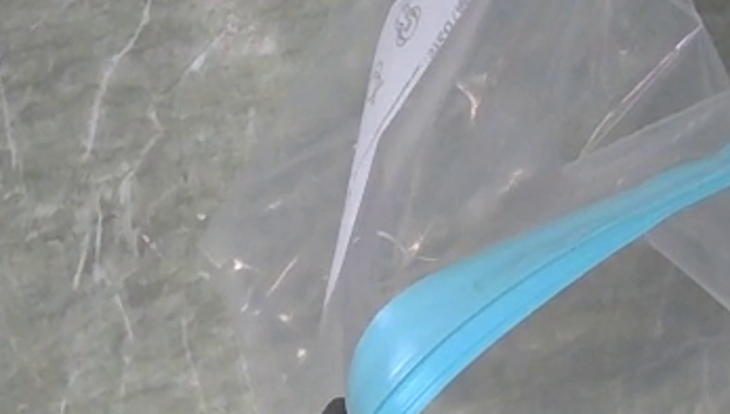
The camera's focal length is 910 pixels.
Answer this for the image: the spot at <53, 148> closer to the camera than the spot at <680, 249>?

No.

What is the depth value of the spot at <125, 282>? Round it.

39 cm.

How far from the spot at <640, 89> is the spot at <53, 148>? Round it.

25 cm.

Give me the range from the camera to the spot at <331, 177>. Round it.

37 cm.

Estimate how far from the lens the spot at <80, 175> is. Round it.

40 cm.

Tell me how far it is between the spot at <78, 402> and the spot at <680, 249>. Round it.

26 cm.

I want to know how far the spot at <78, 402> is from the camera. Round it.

39 cm.

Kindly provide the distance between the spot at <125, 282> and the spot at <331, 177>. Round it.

10 cm.

